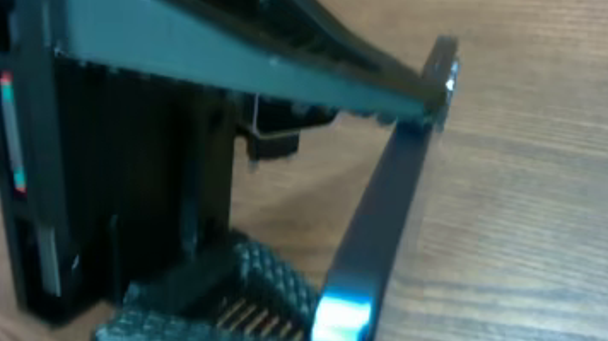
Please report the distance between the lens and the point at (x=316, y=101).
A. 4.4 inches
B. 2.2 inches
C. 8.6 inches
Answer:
A.
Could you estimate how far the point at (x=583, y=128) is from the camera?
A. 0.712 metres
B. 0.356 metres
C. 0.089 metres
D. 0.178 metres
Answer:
B.
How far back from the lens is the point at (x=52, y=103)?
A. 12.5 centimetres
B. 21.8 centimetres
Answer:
A.
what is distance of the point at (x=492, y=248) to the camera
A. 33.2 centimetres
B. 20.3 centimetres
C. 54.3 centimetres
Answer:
A.
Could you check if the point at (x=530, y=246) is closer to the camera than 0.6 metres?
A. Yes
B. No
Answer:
A.
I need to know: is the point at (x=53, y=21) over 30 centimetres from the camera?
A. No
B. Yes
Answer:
A.
